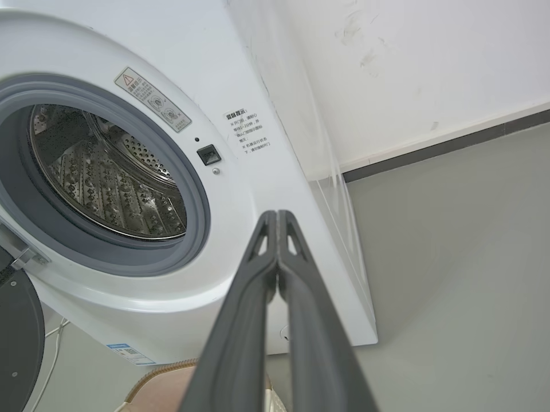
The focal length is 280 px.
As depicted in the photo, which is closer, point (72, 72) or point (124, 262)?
point (72, 72)

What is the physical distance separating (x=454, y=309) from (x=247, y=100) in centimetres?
55.6

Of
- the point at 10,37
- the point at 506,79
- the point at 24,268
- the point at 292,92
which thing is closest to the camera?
the point at 10,37

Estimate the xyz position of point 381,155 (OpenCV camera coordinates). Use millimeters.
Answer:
(355, -167, 935)

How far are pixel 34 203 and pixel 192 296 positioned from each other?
310 mm

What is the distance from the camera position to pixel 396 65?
771 mm

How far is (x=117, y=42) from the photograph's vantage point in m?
0.249

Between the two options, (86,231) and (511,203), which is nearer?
(86,231)

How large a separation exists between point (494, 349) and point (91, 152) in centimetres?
97.2

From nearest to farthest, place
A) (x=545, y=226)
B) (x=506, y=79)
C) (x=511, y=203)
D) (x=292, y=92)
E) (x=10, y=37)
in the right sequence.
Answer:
(x=10, y=37) < (x=292, y=92) < (x=545, y=226) < (x=511, y=203) < (x=506, y=79)

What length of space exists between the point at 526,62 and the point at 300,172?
2.704 ft

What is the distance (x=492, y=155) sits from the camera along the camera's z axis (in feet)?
2.620

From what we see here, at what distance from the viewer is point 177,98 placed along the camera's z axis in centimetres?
29.5

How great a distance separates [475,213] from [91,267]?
85.4cm

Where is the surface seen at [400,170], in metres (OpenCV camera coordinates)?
(0.421, -0.120, 0.943)

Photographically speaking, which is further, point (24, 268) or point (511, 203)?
point (511, 203)

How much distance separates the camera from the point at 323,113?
0.886 meters

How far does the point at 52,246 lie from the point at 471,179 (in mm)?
987

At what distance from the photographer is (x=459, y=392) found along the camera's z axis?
44.3 cm

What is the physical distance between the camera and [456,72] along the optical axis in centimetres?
75.6

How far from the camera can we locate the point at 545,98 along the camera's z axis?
2.481ft

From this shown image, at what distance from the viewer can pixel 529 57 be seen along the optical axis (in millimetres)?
705

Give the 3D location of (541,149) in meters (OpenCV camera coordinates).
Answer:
(0.723, -0.155, 0.739)
